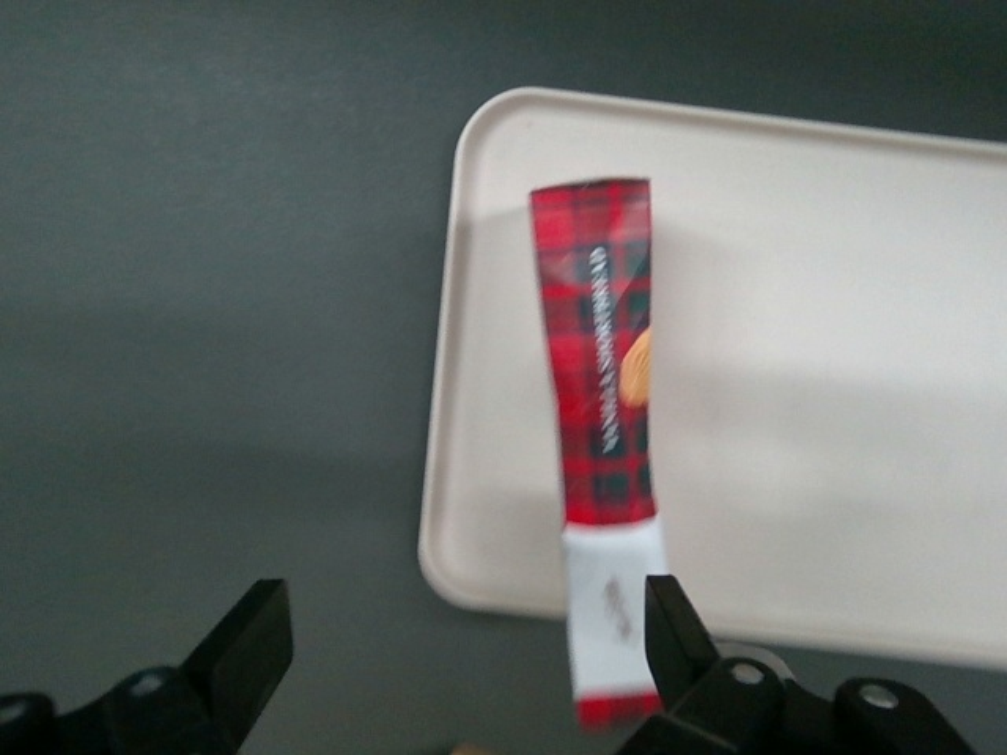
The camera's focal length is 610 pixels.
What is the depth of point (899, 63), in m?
0.28
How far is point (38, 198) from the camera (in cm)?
30.4
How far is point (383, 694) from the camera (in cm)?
36.0
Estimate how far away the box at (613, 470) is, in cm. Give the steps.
Real span: about 19.4 cm
Endpoints: (588, 182), (635, 713)
Span in the image = sqrt((635 - 588)^2 + (713 - 182)^2) = 533 px
Distance from the camera = focal length * real span / span in the image = 610 * 19.4 / 533 = 22.2 cm
